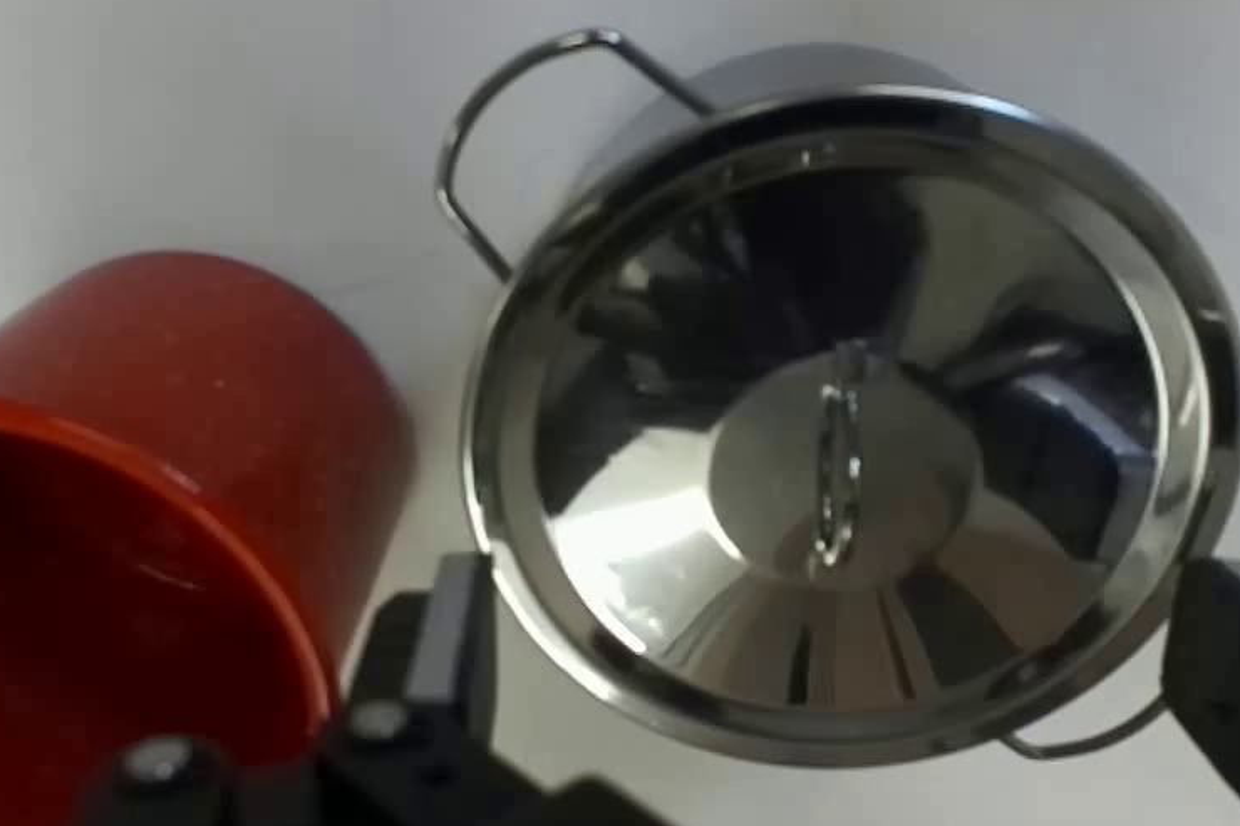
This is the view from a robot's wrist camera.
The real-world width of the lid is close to 4 inches.
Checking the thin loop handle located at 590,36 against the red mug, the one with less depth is the thin loop handle.
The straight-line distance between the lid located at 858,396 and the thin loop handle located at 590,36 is 3 inches.
